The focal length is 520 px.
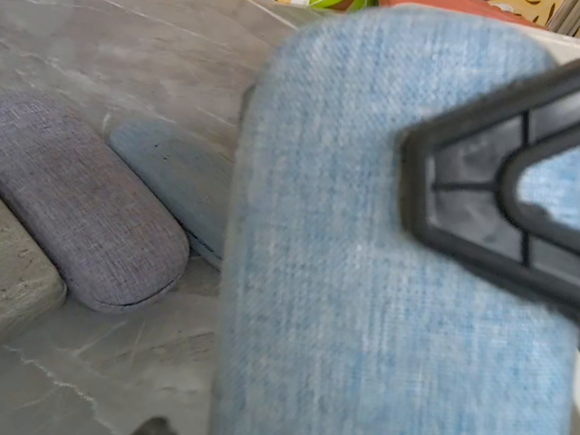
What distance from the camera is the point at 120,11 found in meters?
0.494

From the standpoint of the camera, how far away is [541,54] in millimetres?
66

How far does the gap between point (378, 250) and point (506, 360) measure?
2.2cm

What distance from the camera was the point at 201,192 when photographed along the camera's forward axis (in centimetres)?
35.7

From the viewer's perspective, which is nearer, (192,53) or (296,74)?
(296,74)

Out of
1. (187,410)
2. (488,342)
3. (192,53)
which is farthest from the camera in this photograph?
(192,53)

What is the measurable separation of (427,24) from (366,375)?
1.81 inches

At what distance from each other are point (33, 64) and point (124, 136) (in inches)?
4.54

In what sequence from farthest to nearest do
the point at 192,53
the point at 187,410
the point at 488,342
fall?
1. the point at 192,53
2. the point at 187,410
3. the point at 488,342

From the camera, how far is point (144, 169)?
0.360 meters

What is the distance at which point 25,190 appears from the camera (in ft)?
1.073

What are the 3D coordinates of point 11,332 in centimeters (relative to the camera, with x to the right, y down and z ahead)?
(-13.1, 5.0, 30.5)

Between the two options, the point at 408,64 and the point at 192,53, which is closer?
the point at 408,64

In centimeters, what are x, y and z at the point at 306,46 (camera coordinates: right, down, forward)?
(0.3, -2.3, 7.5)

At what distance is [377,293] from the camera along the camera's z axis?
0.069 meters

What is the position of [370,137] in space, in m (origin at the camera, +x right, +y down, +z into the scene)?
(0.011, -0.010, 0.069)

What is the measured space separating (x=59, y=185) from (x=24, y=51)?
0.159m

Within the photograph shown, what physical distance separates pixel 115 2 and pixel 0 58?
4.53 inches

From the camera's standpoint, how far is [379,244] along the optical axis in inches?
2.72

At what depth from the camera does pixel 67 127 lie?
36.0 centimetres

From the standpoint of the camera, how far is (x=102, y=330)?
12.90 inches
